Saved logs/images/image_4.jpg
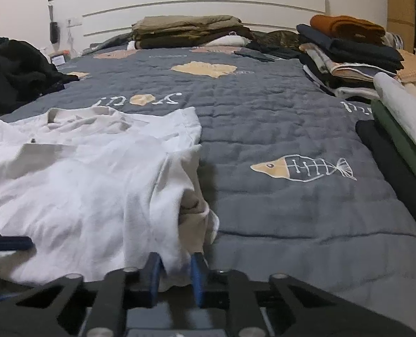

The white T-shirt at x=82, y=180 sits 22.3 centimetres from the camera.
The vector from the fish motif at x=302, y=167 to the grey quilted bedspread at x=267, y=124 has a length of 13.8 centimetres.
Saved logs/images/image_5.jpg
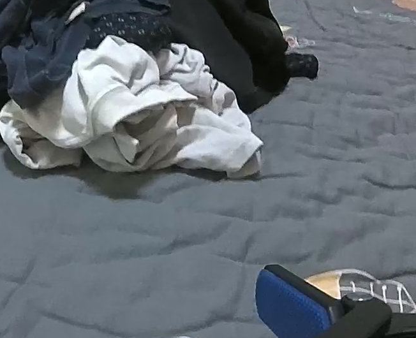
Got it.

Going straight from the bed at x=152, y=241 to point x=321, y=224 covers 15.7 centimetres.
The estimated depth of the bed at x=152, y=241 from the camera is 39.5 centimetres.
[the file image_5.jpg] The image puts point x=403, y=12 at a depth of 116.1 centimetres.
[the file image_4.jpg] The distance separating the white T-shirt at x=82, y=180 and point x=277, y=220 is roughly 18.8 centimetres.
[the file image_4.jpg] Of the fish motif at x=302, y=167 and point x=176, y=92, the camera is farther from point x=176, y=92.
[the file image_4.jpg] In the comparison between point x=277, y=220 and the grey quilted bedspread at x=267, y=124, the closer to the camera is point x=277, y=220.
